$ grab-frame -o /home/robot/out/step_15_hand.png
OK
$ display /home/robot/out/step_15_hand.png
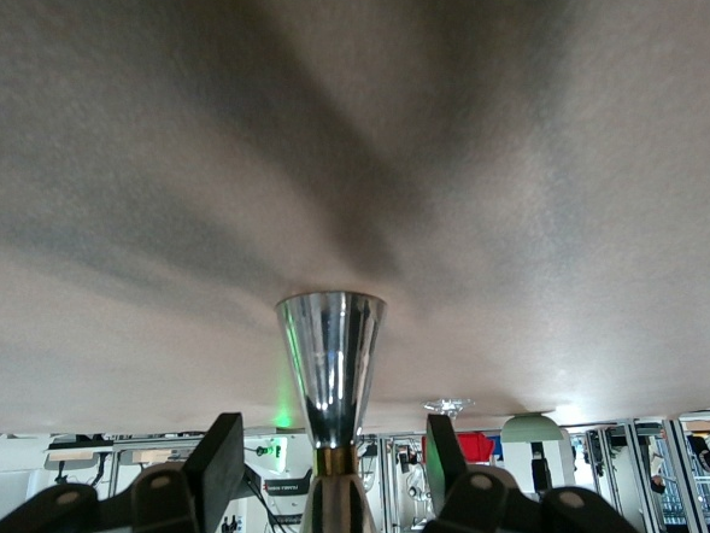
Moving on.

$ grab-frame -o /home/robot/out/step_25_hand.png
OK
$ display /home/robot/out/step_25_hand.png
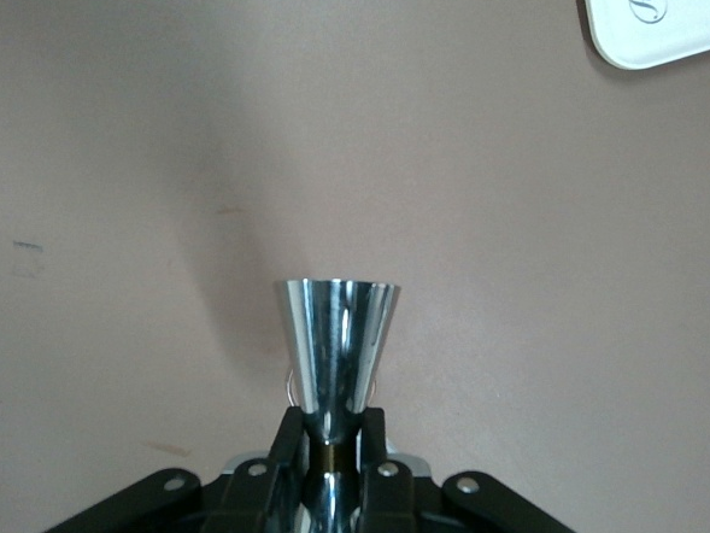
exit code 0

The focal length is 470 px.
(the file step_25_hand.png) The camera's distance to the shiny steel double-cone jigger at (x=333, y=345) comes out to 0.14m.
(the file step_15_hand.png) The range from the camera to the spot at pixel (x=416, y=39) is 0.06m.
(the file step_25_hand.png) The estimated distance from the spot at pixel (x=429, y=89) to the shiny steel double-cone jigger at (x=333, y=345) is 0.25m.
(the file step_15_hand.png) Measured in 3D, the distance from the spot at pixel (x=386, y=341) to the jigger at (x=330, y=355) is 0.08m.
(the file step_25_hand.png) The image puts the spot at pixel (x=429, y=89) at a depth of 0.33m.
